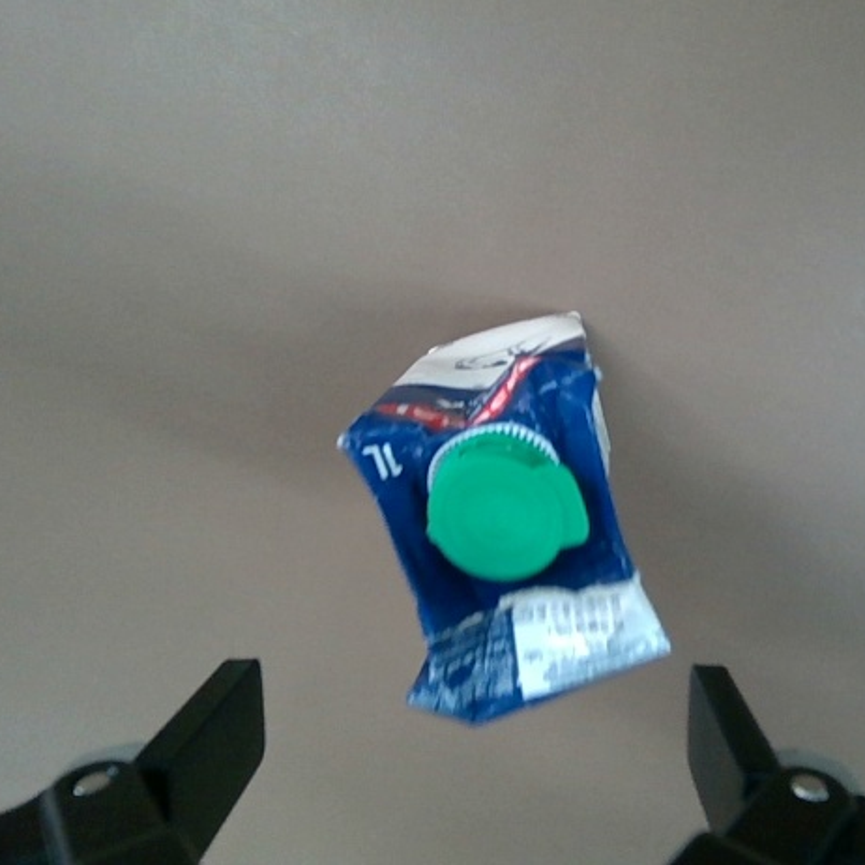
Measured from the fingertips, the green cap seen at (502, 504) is 0.041m away.
